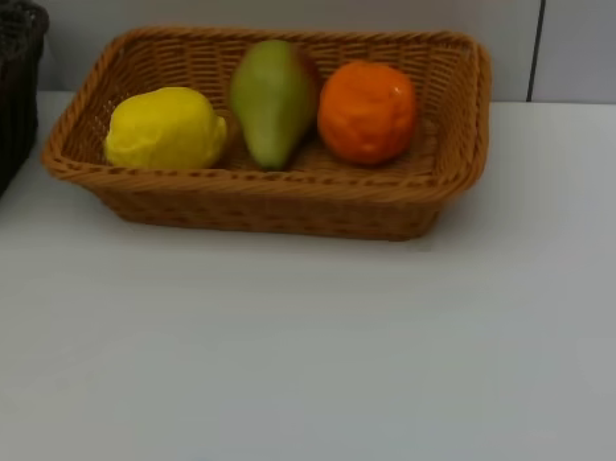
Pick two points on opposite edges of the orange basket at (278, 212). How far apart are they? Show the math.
Real span ≈ 29.9 cm
Opposite edges: (54, 128), (488, 137)
Span in pixels = sqrt((488 - 54)^2 + (137 - 128)^2) = 434 px
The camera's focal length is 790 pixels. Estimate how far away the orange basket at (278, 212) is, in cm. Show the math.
Depth = focal length * real span / span in pixels = 790 * 29.9 / 434 = 54.4 cm
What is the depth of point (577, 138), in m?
0.627
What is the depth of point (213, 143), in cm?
57.9
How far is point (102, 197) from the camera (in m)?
0.564
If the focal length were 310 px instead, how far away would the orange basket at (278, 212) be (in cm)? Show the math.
Depth = focal length * real span / span in pixels = 310 * 29.9 / 434 = 21.4 cm
